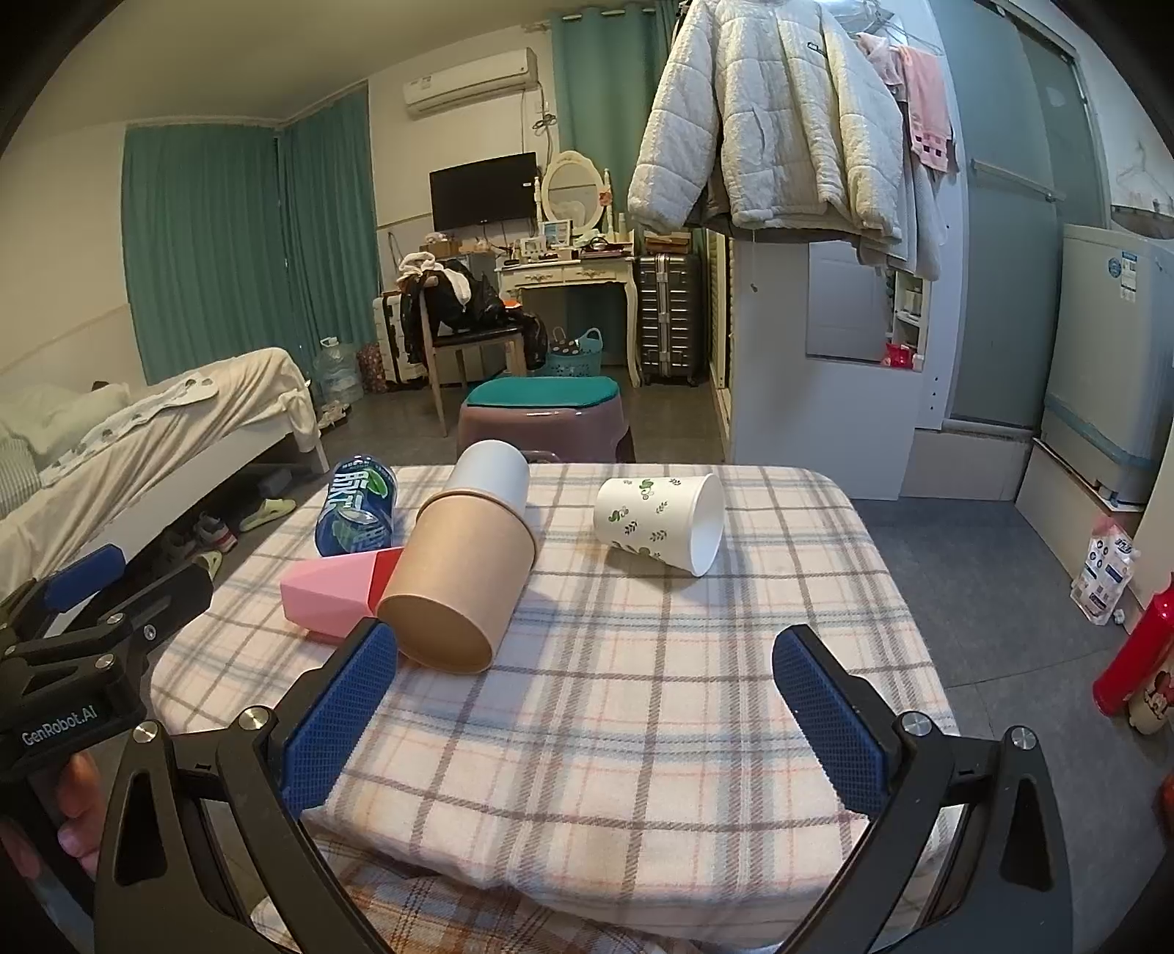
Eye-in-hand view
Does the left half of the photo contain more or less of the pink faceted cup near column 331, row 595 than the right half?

More

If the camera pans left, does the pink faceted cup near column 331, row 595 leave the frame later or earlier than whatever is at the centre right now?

Later

